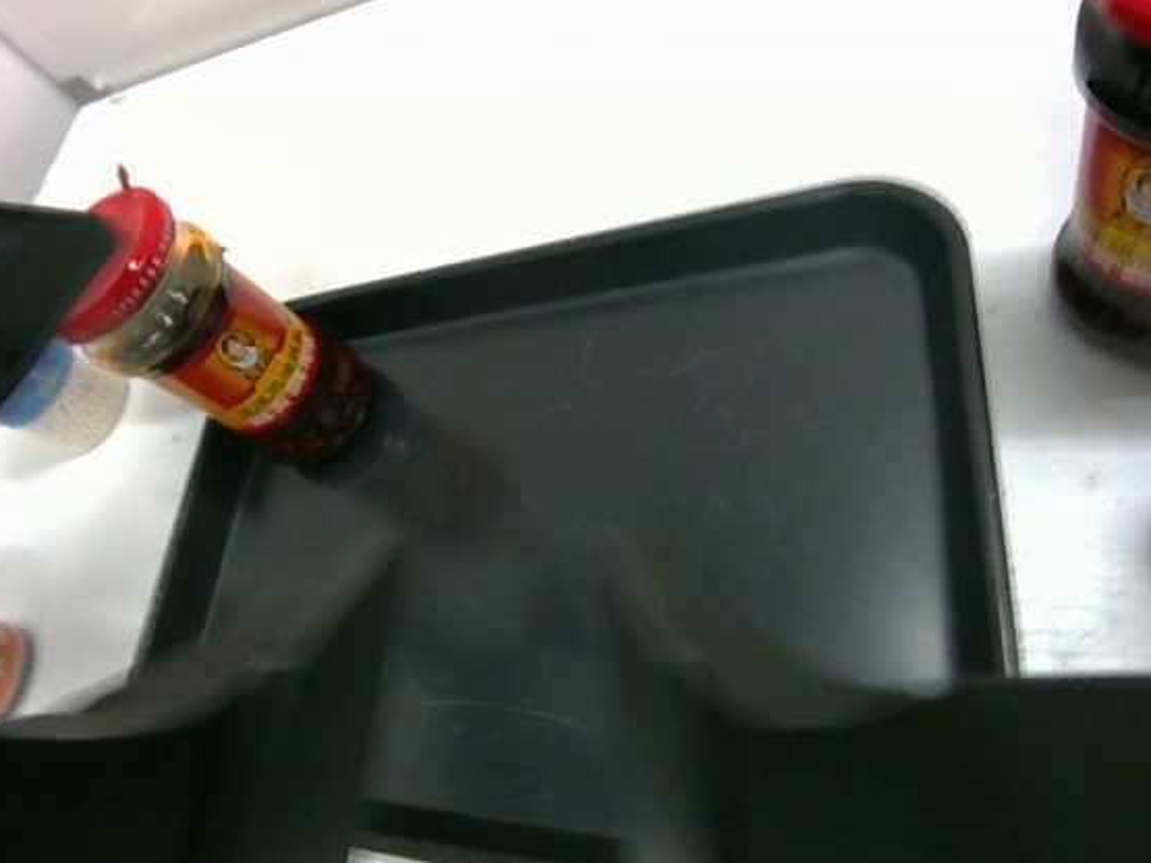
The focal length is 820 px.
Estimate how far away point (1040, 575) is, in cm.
23.8
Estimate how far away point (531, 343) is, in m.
0.36
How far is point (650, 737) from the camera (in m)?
0.12
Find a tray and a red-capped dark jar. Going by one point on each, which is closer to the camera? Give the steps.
Tray: pixel (743, 386), depth ~ 30.7 cm
Red-capped dark jar: pixel (1123, 237), depth ~ 20.6 cm
Depths: 20.6 < 30.7
Answer: red-capped dark jar
